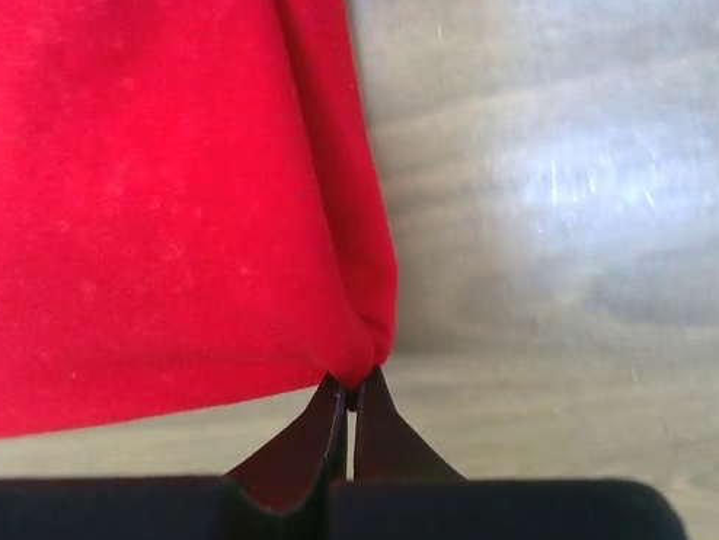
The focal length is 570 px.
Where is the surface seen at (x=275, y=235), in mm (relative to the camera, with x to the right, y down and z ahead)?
(-20, -8, 141)

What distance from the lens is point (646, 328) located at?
5.80 inches

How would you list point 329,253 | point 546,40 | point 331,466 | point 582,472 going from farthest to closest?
point 582,472, point 329,253, point 546,40, point 331,466

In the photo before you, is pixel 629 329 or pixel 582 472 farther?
pixel 582 472

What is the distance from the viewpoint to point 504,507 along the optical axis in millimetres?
32

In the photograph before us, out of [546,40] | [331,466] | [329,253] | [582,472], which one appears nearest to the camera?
[331,466]

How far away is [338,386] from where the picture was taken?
0.418 feet

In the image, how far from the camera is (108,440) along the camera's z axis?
18.6 cm

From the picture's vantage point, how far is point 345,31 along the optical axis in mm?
124

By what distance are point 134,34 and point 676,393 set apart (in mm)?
165

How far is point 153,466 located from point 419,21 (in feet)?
0.518

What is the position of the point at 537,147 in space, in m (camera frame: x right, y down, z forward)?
(0.041, -0.028, 0.131)

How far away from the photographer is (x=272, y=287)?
14.6 centimetres

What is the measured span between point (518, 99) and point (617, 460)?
0.369 ft

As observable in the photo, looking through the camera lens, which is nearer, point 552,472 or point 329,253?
point 329,253

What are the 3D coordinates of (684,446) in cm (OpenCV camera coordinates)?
(9.7, 5.2, 16.3)

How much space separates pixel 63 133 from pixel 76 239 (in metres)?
0.027

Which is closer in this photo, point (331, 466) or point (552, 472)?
point (331, 466)

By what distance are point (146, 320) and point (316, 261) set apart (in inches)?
2.03

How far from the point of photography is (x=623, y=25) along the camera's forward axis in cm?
11.9

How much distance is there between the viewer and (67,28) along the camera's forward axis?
0.128 metres

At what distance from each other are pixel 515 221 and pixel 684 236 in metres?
0.041

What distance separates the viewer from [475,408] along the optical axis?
16.5cm
